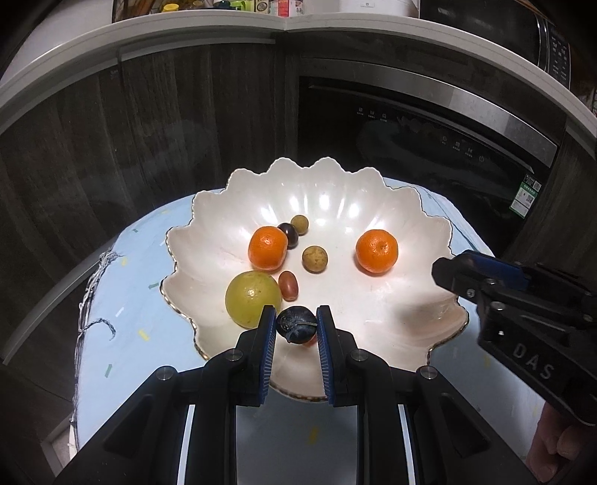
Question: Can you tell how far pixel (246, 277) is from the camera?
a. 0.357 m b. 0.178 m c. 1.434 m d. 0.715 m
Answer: b

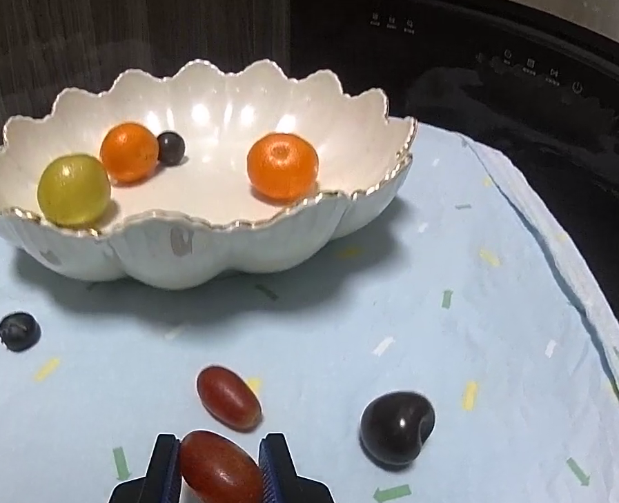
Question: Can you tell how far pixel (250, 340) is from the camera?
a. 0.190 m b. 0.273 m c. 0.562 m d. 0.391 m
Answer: a

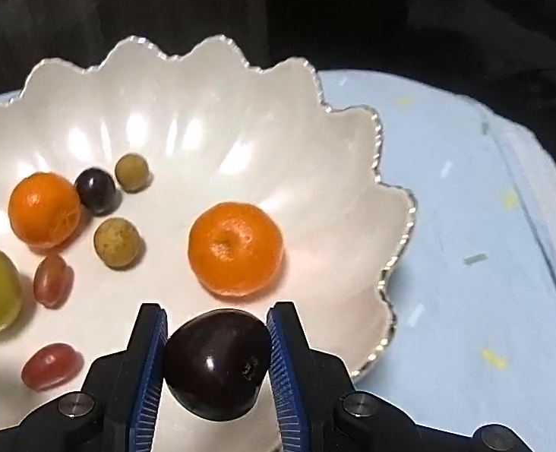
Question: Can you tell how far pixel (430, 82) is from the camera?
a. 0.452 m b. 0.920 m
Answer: a

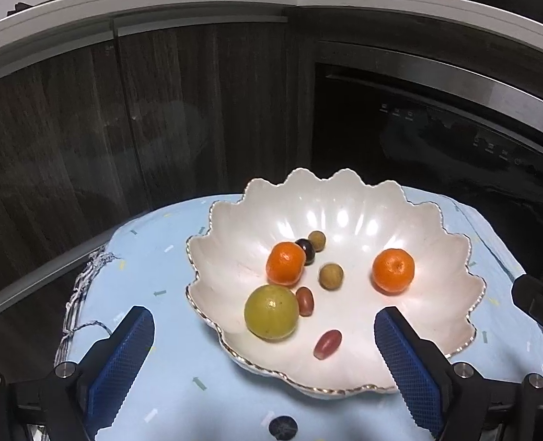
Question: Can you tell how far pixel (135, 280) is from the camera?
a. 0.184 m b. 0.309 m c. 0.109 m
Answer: b

